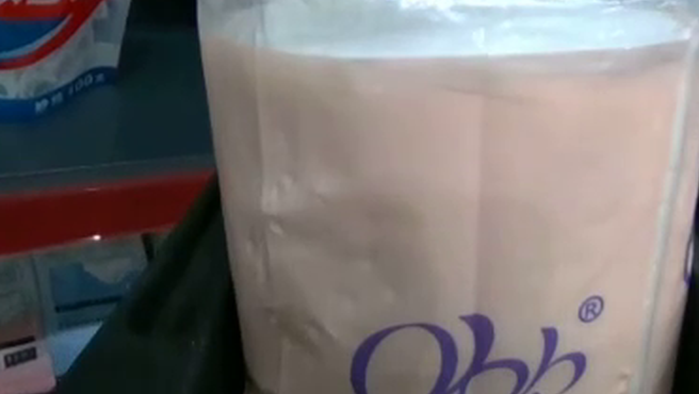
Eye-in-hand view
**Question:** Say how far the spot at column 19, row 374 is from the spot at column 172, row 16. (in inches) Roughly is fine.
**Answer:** 16 in.

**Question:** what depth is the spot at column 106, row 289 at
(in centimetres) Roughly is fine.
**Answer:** 70 cm.

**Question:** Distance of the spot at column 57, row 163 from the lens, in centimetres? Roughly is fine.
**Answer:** 37 cm.

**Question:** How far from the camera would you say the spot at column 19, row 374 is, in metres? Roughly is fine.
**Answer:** 0.64 m.

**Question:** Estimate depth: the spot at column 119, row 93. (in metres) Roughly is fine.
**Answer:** 0.41 m.

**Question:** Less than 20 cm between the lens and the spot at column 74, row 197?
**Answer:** No.

